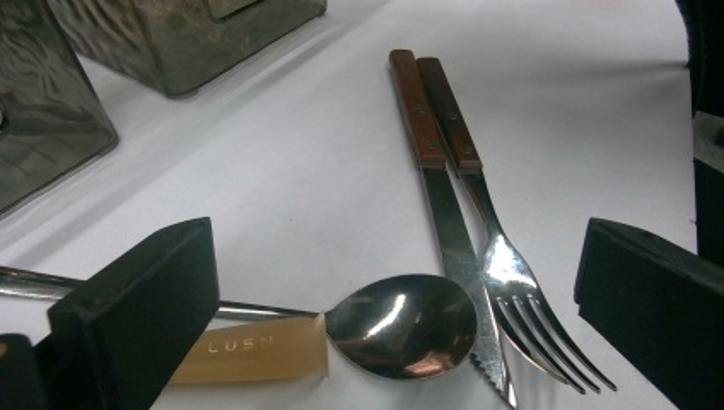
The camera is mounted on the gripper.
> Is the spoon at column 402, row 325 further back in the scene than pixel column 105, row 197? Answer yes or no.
no
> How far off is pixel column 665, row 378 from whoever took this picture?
6.4cm
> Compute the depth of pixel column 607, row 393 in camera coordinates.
12.6cm
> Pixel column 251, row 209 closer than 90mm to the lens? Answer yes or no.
no
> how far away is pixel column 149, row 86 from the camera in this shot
20.9cm
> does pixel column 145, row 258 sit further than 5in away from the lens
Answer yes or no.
no
